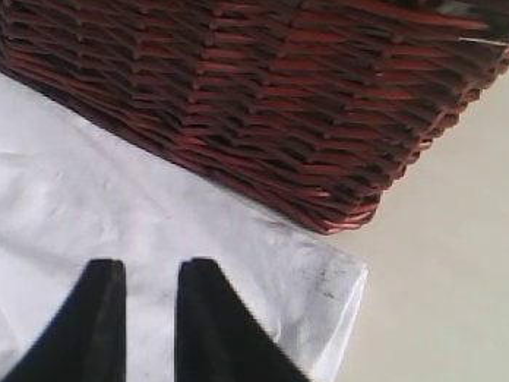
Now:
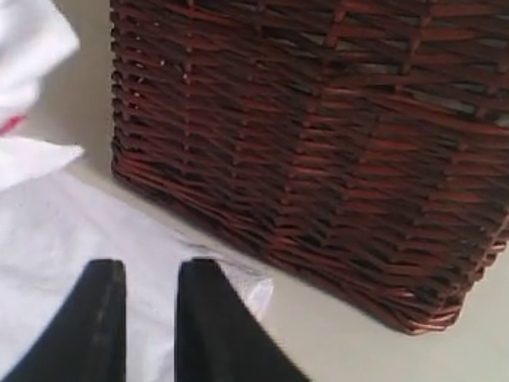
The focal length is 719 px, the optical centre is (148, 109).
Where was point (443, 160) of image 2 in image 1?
[374, 53]
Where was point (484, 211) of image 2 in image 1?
[415, 109]
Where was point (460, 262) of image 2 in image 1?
[382, 162]
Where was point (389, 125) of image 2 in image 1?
[314, 13]
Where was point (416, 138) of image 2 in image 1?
[344, 28]
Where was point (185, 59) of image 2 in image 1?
out of view
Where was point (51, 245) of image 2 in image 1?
out of view
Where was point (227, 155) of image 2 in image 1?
[126, 48]
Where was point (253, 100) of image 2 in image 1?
out of view
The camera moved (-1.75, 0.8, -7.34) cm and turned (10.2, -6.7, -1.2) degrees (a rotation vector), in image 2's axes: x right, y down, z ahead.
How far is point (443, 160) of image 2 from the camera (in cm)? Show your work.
In image 1: (374, 53)
Lens distortion: small
Corrected for the turn = (374, 53) rotated by (-10.2, 6.7, 1.2) degrees = (471, 188)
Parallax in x = 471 - 443 = 28 px
Pixels from centre = 471 - 148 = 323 px
Depth = (focal length * move right - pixels from centre * move ahead) / parallax = (719 * (-1.75) - 323 * (-7.34)) / 28 = (-1258.25 - (-2370.82)) / 28 = 1112.57 / 28 = 39.7 cm
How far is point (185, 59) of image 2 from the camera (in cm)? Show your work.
In image 1: out of view, so can't triangulate
Depth by eye ~ 44.8 cm
